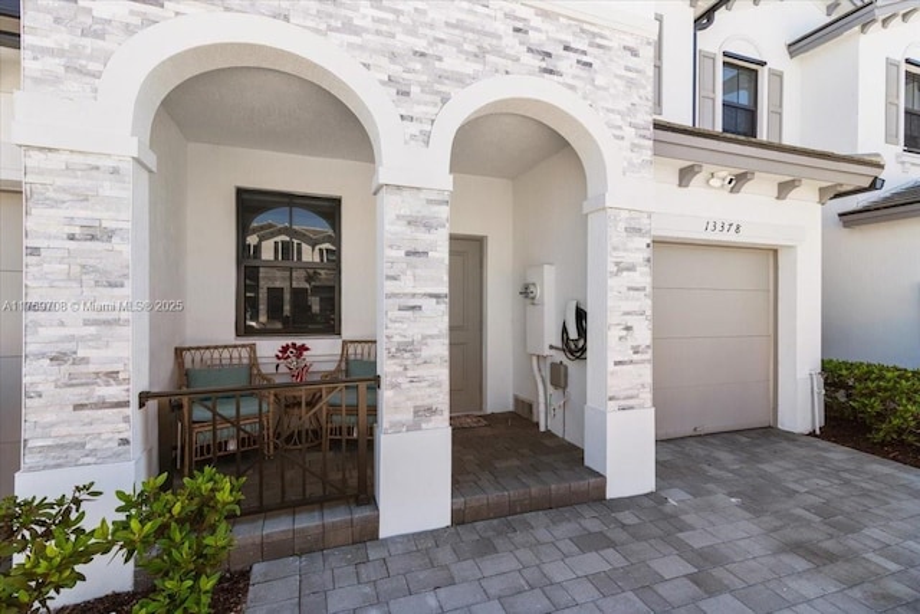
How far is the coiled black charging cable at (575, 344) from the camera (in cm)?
411.7
